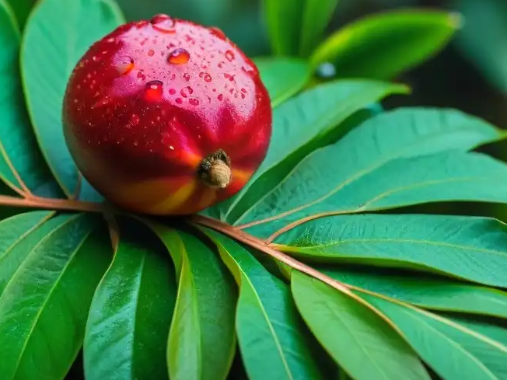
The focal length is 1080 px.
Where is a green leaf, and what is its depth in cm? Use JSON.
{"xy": [402, 184], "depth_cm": 33.0}
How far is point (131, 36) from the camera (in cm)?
31.8
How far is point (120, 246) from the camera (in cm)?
31.6
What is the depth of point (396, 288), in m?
0.30
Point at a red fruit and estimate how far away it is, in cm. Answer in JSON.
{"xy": [166, 116], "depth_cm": 30.2}
